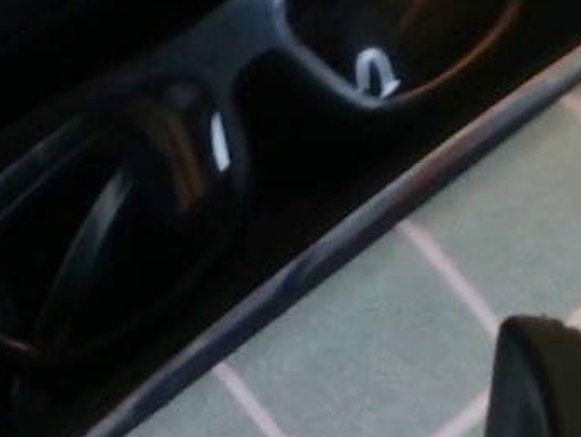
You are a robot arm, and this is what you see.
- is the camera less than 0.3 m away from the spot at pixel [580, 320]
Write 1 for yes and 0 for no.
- 1
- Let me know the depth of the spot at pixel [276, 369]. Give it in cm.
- 19.2 cm
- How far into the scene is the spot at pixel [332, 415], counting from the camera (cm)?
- 19.1 cm
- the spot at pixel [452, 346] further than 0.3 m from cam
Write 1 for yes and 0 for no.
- 0
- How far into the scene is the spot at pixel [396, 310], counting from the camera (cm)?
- 19.9 cm
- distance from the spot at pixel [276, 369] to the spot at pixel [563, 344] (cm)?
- 9.1 cm
